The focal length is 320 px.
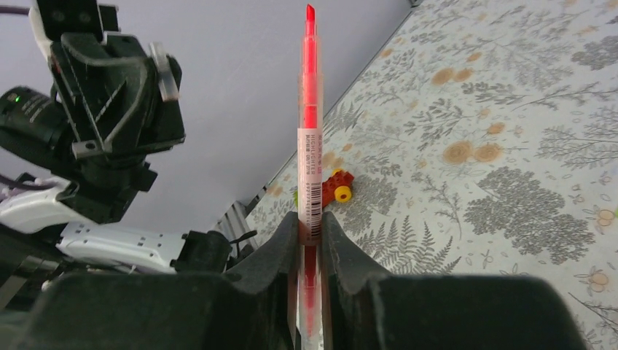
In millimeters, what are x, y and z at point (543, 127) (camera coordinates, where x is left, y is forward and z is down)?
(-271, 366, -59)

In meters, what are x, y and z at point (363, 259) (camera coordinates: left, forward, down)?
(-0.014, 0.087, 0.022)

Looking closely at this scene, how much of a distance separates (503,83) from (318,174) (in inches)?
17.16

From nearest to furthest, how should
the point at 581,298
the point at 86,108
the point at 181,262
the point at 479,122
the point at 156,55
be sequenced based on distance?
the point at 156,55 → the point at 86,108 → the point at 581,298 → the point at 479,122 → the point at 181,262

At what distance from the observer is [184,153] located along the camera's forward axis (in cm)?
75.8

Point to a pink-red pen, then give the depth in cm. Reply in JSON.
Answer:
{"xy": [310, 87], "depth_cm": 12.0}

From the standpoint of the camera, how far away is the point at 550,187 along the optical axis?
0.324 meters

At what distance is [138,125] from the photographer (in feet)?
0.698

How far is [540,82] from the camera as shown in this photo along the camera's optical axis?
1.318 feet

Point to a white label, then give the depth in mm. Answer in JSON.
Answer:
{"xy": [313, 182], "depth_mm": 125}

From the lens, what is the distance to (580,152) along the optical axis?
1.059ft

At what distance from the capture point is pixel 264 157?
84.5 cm

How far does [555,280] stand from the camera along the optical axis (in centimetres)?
27.8

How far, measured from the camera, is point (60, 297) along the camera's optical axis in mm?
33

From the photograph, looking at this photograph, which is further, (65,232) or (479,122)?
(65,232)

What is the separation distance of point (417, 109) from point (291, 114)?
37.6 cm

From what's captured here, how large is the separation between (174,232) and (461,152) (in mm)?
707

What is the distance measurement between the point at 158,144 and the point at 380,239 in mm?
311

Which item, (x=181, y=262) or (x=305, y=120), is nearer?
(x=305, y=120)
